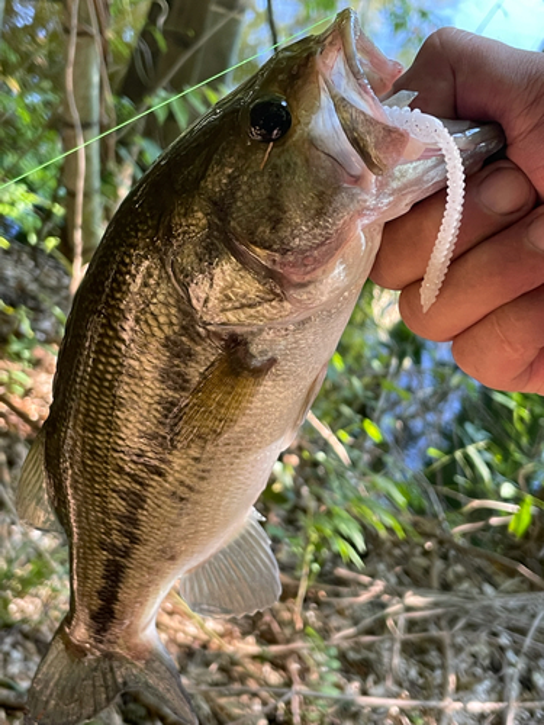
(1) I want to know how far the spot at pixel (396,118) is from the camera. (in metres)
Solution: 0.183 m
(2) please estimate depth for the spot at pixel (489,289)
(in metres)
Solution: 0.225 m
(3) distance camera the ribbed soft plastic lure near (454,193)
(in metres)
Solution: 0.183 m
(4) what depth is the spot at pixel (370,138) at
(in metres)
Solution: 0.183 m
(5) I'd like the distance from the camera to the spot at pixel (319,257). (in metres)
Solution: 0.196 m
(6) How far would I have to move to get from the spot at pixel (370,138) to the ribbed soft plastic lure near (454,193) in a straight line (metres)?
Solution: 0.025 m
